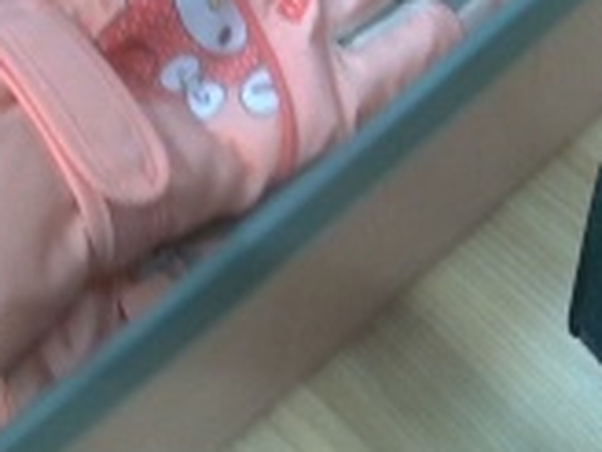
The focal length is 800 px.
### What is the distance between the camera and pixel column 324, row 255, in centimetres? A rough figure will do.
18 centimetres

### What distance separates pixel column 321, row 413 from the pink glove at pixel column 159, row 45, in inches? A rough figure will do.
4 inches

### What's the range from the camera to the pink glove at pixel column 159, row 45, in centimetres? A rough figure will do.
18 centimetres

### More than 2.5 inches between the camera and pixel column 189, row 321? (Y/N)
Y

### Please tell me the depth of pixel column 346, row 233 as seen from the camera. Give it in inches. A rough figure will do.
7 inches

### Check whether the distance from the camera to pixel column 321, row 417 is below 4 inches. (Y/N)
N

